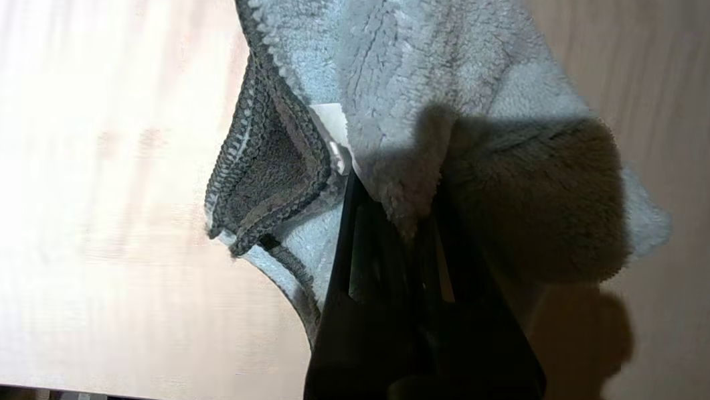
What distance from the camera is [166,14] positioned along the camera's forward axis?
20.4 cm

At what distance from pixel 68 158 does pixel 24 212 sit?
0.036 meters

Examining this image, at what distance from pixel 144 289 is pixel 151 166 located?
0.062 metres

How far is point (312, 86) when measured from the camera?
12.3 cm

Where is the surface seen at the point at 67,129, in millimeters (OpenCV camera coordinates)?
(-140, -34, 212)

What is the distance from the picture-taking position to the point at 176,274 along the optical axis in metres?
0.218

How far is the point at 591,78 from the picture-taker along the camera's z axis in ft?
0.649

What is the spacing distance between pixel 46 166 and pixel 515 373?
234 millimetres

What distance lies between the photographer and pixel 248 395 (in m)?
0.222

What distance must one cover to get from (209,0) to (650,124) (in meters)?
0.217

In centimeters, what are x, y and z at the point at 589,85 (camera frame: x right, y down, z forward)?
(11.1, -5.4, 19.8)

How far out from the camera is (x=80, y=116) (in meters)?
0.211

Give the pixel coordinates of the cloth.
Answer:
(418, 67)

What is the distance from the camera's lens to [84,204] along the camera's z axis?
0.215 metres

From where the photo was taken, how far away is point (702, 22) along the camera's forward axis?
0.629 ft
